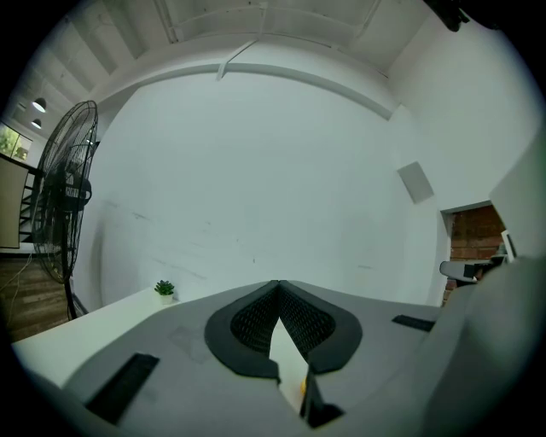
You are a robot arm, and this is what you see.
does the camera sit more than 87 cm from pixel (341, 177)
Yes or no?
No.
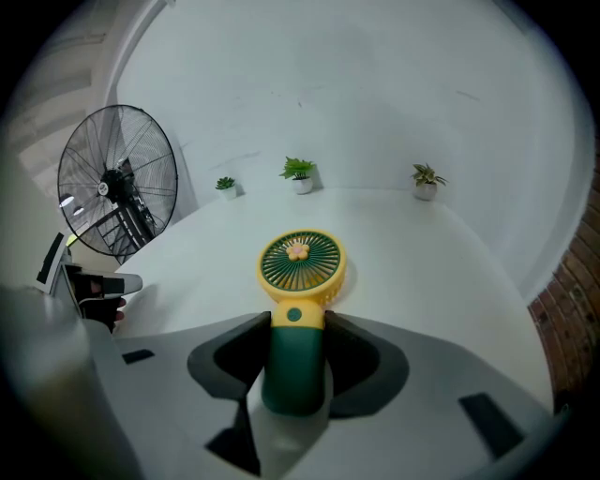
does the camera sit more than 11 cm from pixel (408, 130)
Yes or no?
Yes.
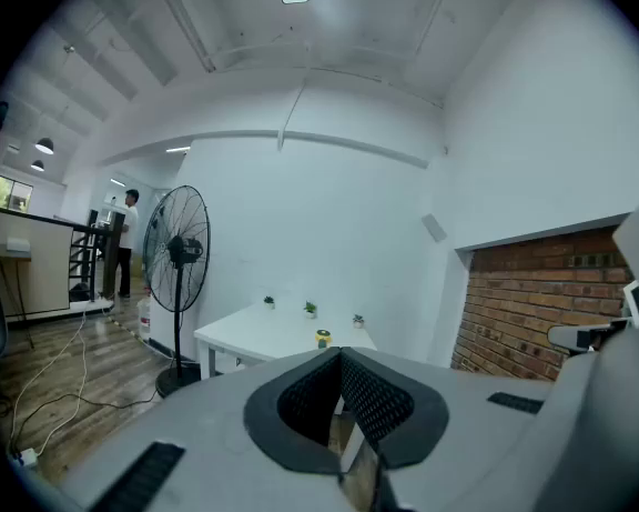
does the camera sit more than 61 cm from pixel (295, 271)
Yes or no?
Yes.
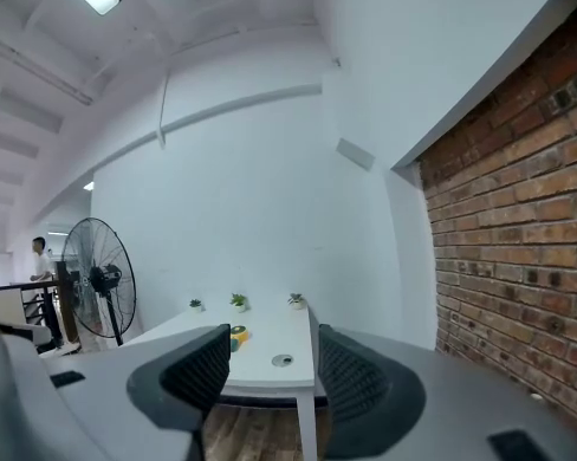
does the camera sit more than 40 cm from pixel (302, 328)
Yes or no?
Yes.
